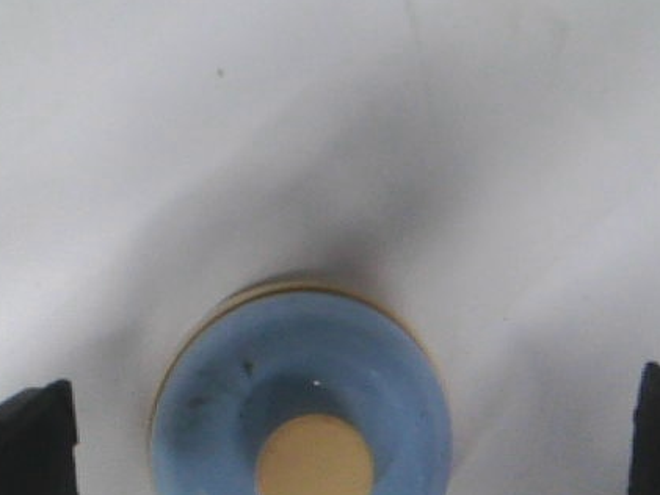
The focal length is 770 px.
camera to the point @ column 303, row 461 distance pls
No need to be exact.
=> 13 cm.
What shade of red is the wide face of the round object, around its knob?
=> It's blue, not red.
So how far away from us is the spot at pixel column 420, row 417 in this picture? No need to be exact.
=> 14 cm.
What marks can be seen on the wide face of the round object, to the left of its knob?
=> Small dark smudges
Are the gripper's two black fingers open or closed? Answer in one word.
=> Open
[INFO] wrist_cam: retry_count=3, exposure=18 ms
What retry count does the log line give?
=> The log line gives a retry count of 3.
